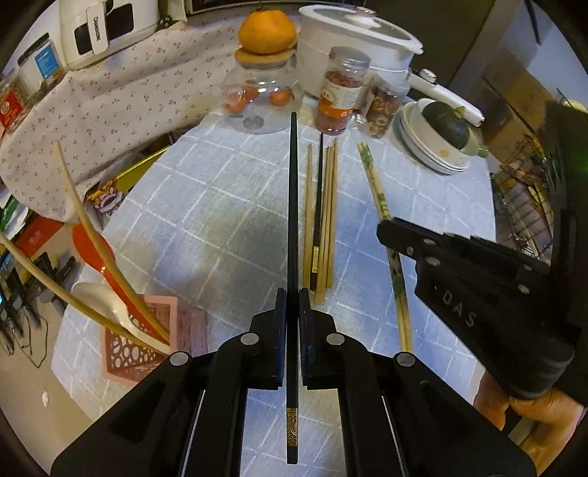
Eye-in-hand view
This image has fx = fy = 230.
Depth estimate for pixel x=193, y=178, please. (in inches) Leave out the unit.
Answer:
11.6
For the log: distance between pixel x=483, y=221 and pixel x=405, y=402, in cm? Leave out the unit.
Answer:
45.7
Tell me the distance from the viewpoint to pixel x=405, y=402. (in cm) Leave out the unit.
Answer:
4.8
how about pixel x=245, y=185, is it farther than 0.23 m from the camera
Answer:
Yes
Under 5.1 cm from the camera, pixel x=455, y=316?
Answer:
No
